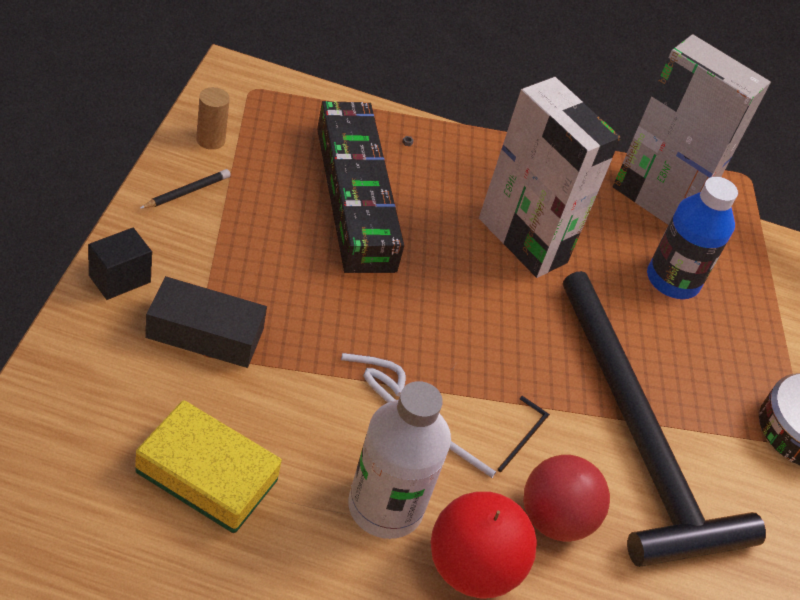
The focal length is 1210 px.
| depth reading for the bottle at x=400, y=462 | 33.6 inches |
| depth reading for the spot at pixel x=493, y=203 | 45.1 inches |
| nearer of the spot at pixel x=111, y=515 and the spot at pixel x=182, y=69 | the spot at pixel x=111, y=515 |
| the sponge at x=207, y=466 depth from viewpoint | 35.6 inches |
